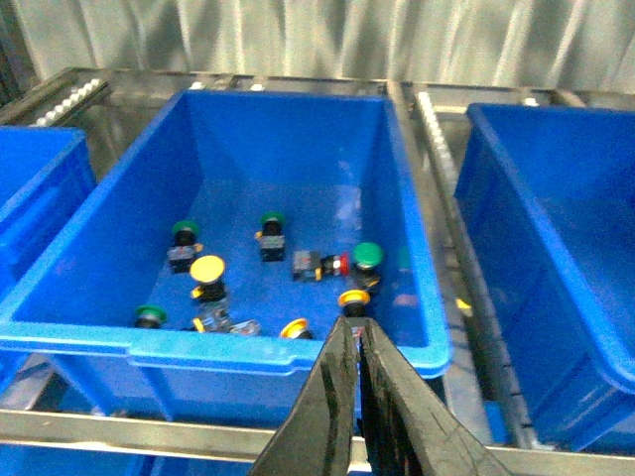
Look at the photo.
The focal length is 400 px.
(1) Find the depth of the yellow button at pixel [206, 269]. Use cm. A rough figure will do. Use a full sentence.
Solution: Seen from the camera, the yellow button at pixel [206, 269] lies at a depth of 52 centimeters.
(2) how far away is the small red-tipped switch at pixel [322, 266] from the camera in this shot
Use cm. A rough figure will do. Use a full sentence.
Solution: The camera is separated from the small red-tipped switch at pixel [322, 266] by 57 centimeters.
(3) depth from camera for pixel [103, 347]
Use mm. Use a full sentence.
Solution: Pixel [103, 347] sits 303 millimeters from the camera.
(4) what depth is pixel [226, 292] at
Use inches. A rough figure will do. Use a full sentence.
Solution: Pixel [226, 292] is at a depth of 21 inches.
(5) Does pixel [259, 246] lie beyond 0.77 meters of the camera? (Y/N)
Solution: N
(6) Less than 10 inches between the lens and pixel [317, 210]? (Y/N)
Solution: N
